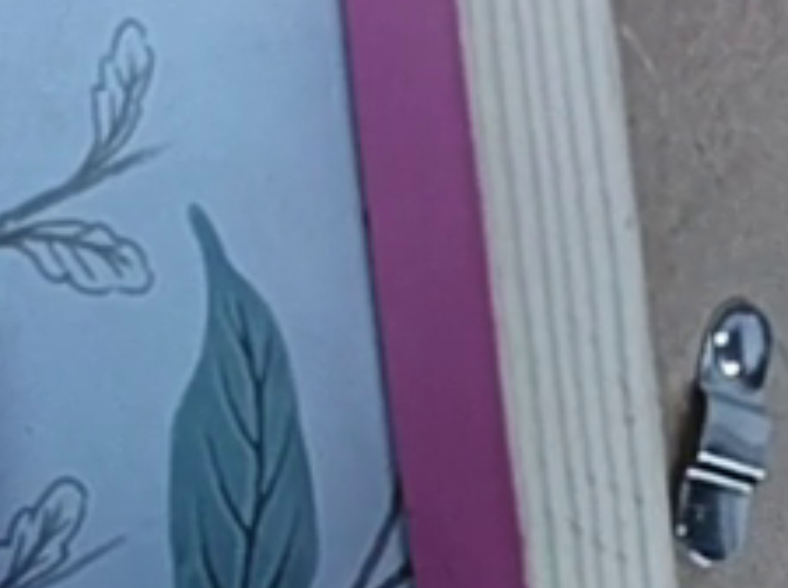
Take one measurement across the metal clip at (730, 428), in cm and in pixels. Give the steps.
Physical span ~ 2.5 cm
Opposite edges: (708, 566), (750, 307)
Apparent span = sqrt((750 - 708)**2 + (566 - 307)**2) = 262 px
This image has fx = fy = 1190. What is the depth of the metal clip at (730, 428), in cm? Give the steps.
Depth = focal length * physical span / apparent span = 1190 * 2.5 / 262 = 11.4 cm
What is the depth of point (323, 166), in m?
0.101
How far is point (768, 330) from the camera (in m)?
0.113
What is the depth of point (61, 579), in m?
0.088
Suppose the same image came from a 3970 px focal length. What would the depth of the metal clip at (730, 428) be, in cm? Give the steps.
Depth = focal length * physical span / apparent span = 3970 * 2.5 / 262 = 37.9 cm
